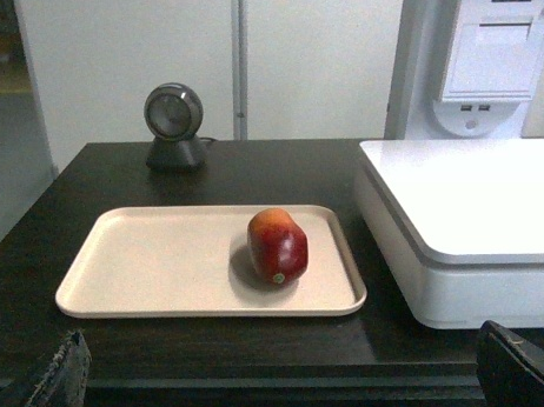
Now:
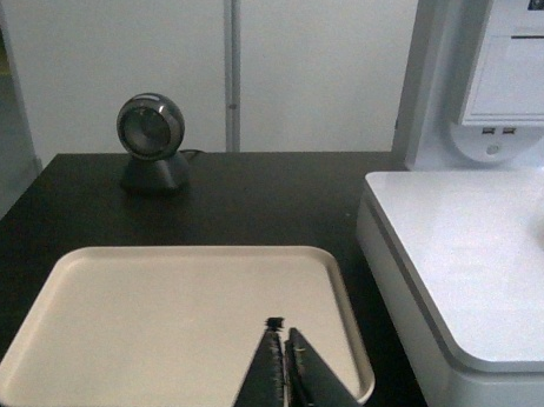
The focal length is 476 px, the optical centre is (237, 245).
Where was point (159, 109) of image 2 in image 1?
[181, 96]
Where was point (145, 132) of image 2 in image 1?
[169, 117]
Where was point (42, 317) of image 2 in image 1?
[90, 256]
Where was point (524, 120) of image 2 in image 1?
[495, 97]
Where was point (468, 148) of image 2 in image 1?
[449, 124]
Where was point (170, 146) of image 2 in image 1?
[190, 129]
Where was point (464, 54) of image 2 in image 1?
[441, 41]
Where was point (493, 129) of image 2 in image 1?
[470, 107]
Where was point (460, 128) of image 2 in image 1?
[441, 105]
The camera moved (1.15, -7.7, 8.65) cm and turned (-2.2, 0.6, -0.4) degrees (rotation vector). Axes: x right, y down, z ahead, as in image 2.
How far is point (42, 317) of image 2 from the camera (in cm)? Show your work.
In image 1: (90, 256)
Lens distortion: small
With the camera's turn undone = (90, 256) rotated by (2.2, -0.6, 0.4) degrees = (85, 237)
Disparity in y = 237 - 317 = -80 px
Pixels from centre = 237 - 245 = -8 px
Depth = (focal length × move down - pixels from centre × move ahead) / disparity = (476 × (-7.7) - (-8) × 8.65) / (-80) = (-3665.2 - (-69.2)) / (-80) = -3596 / (-80) = 45.0 cm
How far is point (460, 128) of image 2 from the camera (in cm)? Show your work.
In image 1: (441, 105)
Lens distortion: small
With the camera's turn undone = (441, 105) rotated by (2.2, -0.6, 0.4) degrees = (439, 87)
Disparity in y = 87 - 128 = -41 px
Pixels from centre = 87 - 245 = -158 px
Depth = (focal length × move down - pixels from centre × move ahead) / disparity = (476 × (-7.7) - (-158) × 8.65) / (-41) = (-3665.2 - (-1366.7)) / (-41) = -2298.5 / (-41) = 56.1 cm
